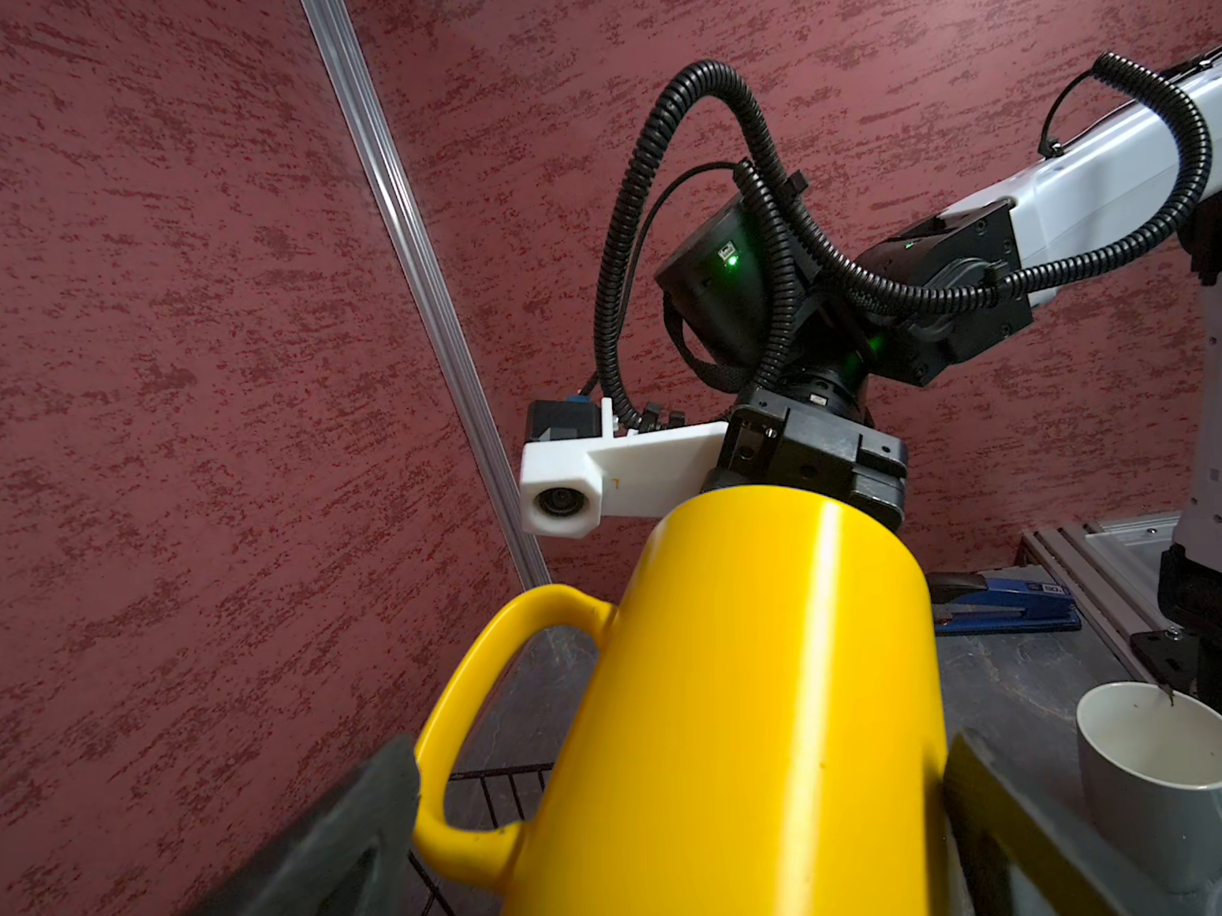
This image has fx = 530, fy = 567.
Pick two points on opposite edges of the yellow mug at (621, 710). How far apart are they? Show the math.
Real span ≈ 11.4 cm
Edges: (434, 710), (940, 710)
Span in pixels = 940 - 434 = 506 px
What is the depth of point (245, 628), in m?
0.448
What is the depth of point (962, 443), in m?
0.704
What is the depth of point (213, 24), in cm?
51.5
